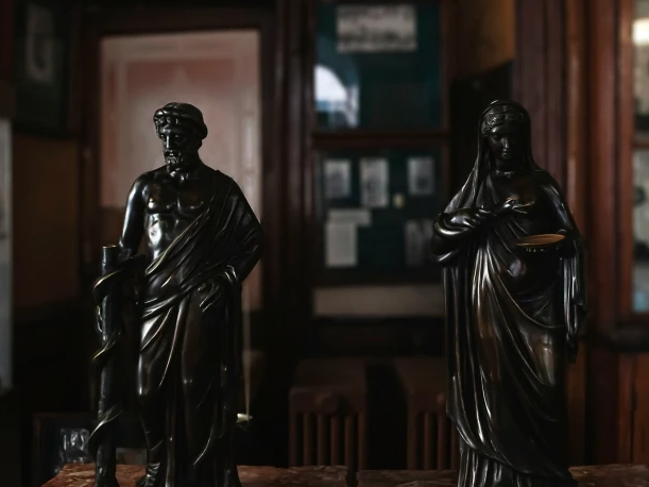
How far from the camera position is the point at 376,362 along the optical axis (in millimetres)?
3764

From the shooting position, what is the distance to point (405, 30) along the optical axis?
386cm

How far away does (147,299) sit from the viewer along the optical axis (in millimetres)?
2097

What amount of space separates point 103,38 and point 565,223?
2.66 meters

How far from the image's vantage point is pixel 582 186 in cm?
309

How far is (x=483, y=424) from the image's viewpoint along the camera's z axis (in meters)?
2.10

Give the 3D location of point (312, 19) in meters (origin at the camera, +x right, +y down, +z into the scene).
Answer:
(-0.05, -1.03, 3.82)

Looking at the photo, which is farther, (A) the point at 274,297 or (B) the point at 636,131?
(A) the point at 274,297

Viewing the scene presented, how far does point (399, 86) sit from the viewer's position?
12.6 ft

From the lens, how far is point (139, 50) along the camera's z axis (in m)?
3.98

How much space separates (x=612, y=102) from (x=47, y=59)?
7.98ft

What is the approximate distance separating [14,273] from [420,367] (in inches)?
68.5

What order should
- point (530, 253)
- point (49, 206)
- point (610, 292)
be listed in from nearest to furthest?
point (530, 253), point (610, 292), point (49, 206)

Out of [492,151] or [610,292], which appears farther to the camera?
[610,292]

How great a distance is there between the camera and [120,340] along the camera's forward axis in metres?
2.08

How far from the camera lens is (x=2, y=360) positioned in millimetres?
3262

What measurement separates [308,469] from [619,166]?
1593 millimetres

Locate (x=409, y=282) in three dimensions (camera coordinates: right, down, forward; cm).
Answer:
(40, 18, 389)

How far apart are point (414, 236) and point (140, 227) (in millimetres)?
1946

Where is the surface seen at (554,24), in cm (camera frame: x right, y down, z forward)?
(87, -83, 312)

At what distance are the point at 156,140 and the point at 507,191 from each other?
228cm

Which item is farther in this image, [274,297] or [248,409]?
[274,297]

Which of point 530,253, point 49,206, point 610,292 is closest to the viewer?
point 530,253
